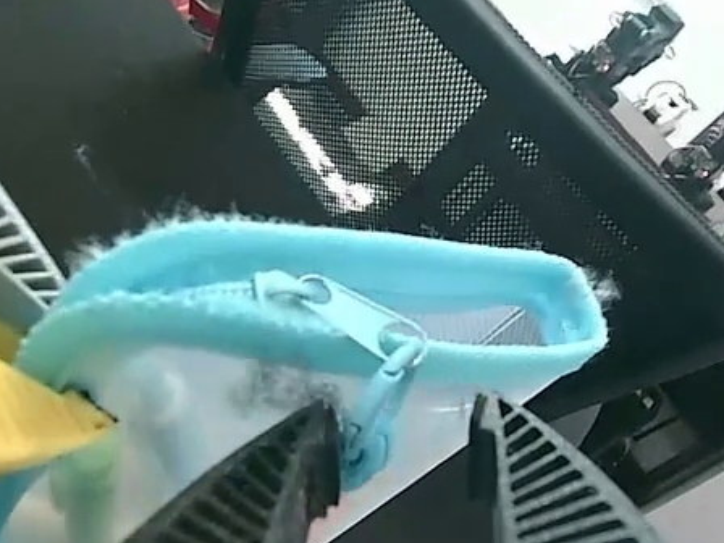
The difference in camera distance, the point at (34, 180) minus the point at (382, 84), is -16 cm.
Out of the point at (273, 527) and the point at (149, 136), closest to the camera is the point at (273, 527).
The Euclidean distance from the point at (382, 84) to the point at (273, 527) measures 46 cm.
